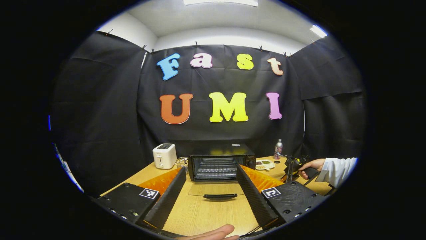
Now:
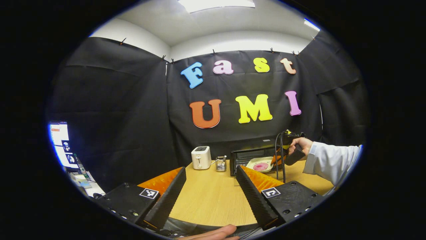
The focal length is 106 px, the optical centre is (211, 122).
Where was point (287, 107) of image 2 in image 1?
[267, 109]
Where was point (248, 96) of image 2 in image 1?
[224, 94]
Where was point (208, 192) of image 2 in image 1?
hidden
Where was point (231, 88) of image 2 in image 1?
[206, 83]
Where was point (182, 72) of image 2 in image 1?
[158, 63]
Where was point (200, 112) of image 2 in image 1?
[169, 106]
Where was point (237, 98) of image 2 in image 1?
[211, 95]
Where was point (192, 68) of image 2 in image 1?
[169, 59]
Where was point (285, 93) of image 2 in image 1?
[267, 94]
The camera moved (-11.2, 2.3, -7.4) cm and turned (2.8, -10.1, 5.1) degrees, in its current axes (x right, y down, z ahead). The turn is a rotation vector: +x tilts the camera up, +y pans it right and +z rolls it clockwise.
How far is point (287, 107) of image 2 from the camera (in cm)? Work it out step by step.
Same point in image 1: (267, 109)
Lens distortion: too large to triangulate
Estimated depth ≈ 82.1 cm
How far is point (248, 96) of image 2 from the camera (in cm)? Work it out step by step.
Same point in image 1: (224, 94)
Lens distortion: too large to triangulate
Estimated depth ≈ 93.9 cm
